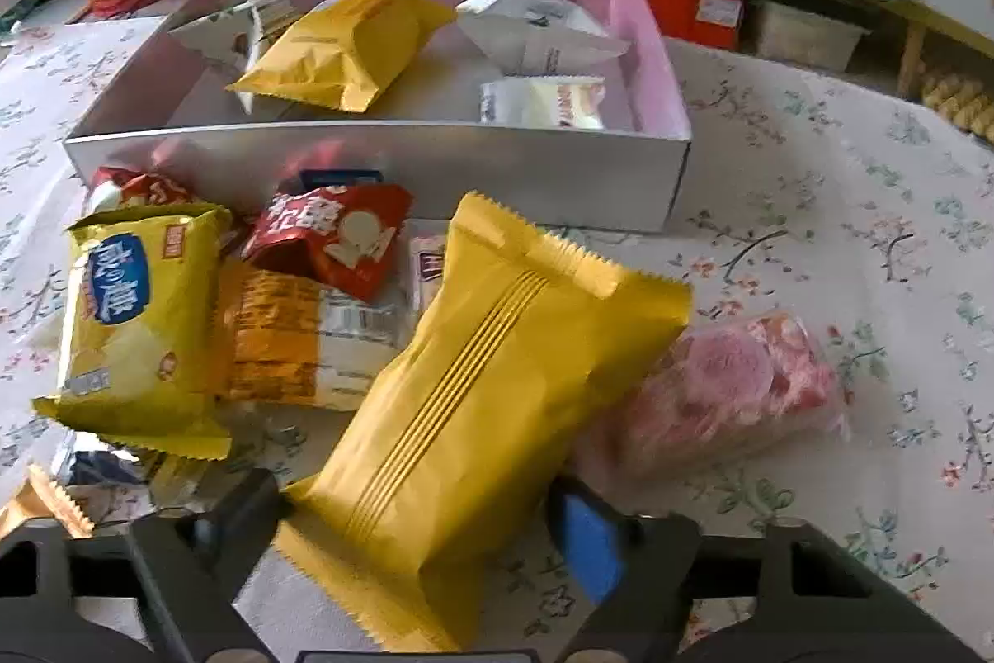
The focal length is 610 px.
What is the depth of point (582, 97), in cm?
24.6
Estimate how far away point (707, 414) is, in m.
0.157
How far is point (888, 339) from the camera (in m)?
0.192
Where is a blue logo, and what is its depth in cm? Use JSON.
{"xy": [118, 263], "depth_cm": 17.6}
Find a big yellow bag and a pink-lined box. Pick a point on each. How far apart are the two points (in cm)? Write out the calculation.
Big yellow bag: at (534, 333), depth ≈ 12.9 cm
Pink-lined box: at (168, 114), depth ≈ 29.3 cm
Gap across the image ≈ 19.8 cm
Depth gap = 29.3 - 12.9 = 16.4 cm
Straight-line distance = √(gap across the image² + depth gap²) = √(19.8² + 16.4²) = 25.7 cm
